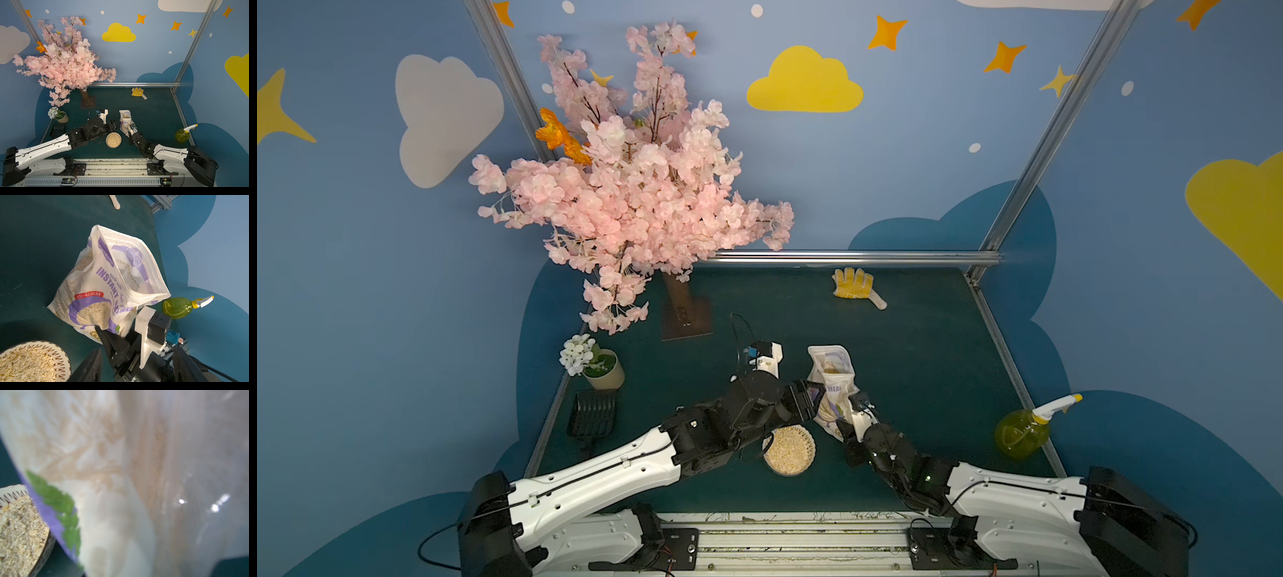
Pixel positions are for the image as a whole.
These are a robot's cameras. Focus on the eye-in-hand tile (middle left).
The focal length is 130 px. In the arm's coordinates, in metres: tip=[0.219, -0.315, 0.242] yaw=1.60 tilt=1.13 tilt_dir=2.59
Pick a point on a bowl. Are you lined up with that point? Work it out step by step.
Bowl: pixel (50, 347)
Going straight down, the gripper lands at: (53, 340)
Gap right in the picture ≈ -0.001 m
Gap up in the picture ≈ -0.009 m
Picture right, in the arm's axes = (cos(yaw), sin(yaw)) = (cos(1.60), sin(1.60)) = (-0.029, 1.000)
Picture up, in the arm's axes = (-sin(yaw), cos(yaw)) = (-1.000, -0.029)
Move = gap right × picture right + gap up × picture up = -0.001 × (-0.029, 1.000) + (-0.009) × (-1.000, -0.029) = (0.009, -0.001) m
Target = tip + move = (0.219, -0.315) + (0.009, -0.001) = (0.228, -0.316) m
Length of the move = √(0.009² + (-0.001)²) = 0.009 m
Lined up (within 0.02 m)? 0.009 < 0.02, so yes
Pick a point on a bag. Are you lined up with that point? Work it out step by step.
Bag: pixel (107, 280)
Going straight down, the gripper lands at: (53, 340)
Gap right in the picture ≈ 0.008 m
Gap up in the picture ≈ 0.067 m
Picture right, in the arm's axes = (cos(yaw), sin(yaw)) = (cos(1.60), sin(1.60)) = (-0.029, 1.000)
Picture up, in the arm's axes = (-sin(yaw), cos(yaw)) = (-1.000, -0.029)
Move = gap right × picture right + gap up × picture up = 0.008 × (-0.029, 1.000) + 0.067 × (-1.000, -0.029) = (-0.067, 0.006) m
Target = tip + move = (0.219, -0.315) + (-0.067, 0.006) = (0.152, -0.309) m
Length of the move = √((-0.067)² + 0.006²) = 0.067 m
Lined up (within 0.02 m)? 0.067 ≥ 0.02, so no
